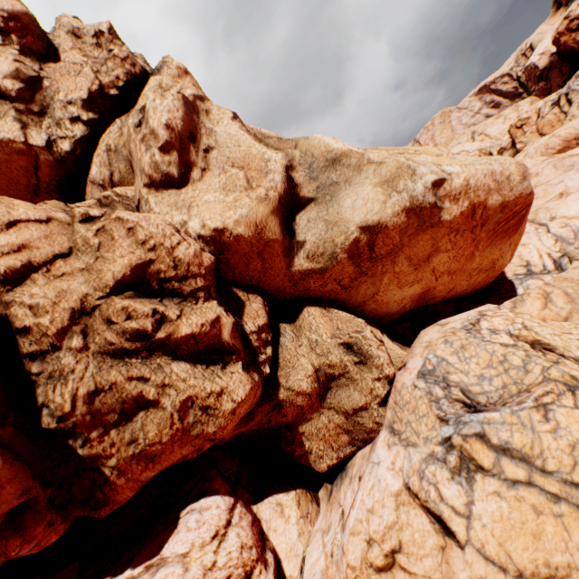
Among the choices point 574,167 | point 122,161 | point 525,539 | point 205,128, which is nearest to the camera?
point 525,539

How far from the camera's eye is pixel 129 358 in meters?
6.66

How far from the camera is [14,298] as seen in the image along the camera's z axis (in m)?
6.11

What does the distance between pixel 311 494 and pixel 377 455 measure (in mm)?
4845

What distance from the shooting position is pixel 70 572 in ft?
27.3

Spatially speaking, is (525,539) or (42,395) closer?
(525,539)

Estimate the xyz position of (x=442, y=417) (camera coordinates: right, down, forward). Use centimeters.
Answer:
(347, 290, 656)

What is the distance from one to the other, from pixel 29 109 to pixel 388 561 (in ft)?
55.0

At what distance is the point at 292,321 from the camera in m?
9.31

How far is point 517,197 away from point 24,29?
1725 cm

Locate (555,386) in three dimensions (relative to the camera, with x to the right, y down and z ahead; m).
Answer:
(5.66, 2.07, 6.17)

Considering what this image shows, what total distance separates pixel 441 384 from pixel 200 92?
15305mm

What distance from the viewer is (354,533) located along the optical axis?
6.30m

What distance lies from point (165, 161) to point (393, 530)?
33.3 feet

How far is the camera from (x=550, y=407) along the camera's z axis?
5902 mm

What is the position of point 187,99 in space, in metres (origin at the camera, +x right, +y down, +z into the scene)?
(-2.85, -5.32, 8.09)

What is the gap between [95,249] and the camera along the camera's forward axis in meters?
6.51

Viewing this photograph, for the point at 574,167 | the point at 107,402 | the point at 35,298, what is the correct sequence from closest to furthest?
the point at 35,298 < the point at 107,402 < the point at 574,167

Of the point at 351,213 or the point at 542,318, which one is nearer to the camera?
the point at 351,213

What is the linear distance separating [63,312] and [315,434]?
26.0ft

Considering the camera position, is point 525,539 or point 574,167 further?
point 574,167

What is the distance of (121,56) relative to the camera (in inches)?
467

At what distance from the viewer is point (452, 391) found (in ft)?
23.3
